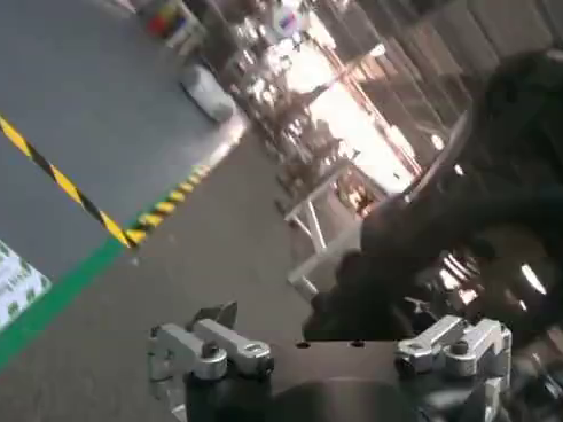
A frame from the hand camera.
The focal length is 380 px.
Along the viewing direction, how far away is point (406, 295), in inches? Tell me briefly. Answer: In camera coordinates, point (406, 295) has a depth of 27.5 inches.
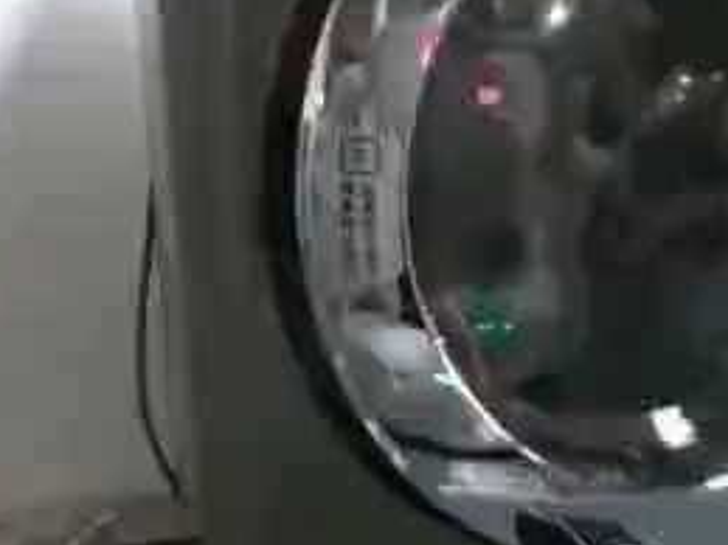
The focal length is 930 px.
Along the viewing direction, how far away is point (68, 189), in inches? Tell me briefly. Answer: In camera coordinates, point (68, 189) has a depth of 49.4 inches.
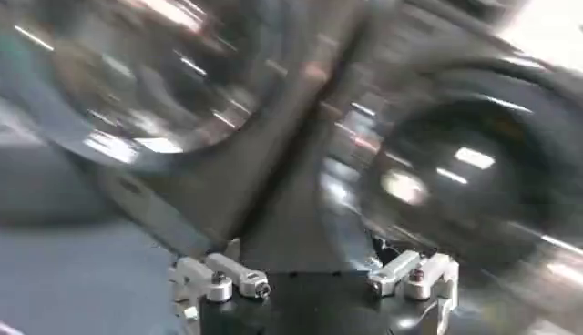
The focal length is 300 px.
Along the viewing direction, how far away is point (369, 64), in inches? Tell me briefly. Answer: In camera coordinates, point (369, 64) has a depth of 28.5 inches.
